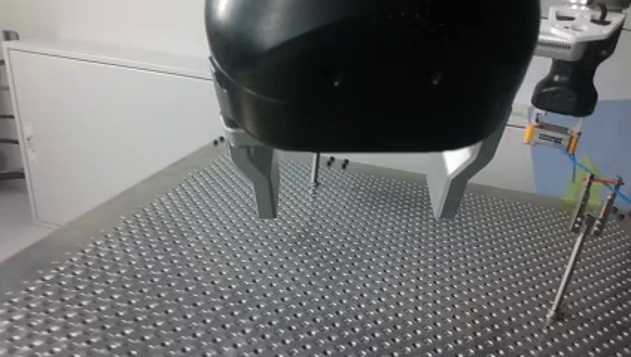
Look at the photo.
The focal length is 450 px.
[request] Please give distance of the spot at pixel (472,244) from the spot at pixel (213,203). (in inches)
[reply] About 15.0 inches.
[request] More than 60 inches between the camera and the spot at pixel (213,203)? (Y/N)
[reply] N.
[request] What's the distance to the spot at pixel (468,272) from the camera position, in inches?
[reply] About 22.6 inches.
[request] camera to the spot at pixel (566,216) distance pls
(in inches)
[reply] About 30.7 inches.
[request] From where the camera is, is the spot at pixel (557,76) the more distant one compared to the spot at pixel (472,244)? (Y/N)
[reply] N.
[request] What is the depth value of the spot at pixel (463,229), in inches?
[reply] About 27.0 inches.
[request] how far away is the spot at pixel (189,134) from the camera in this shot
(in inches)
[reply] About 59.7 inches.
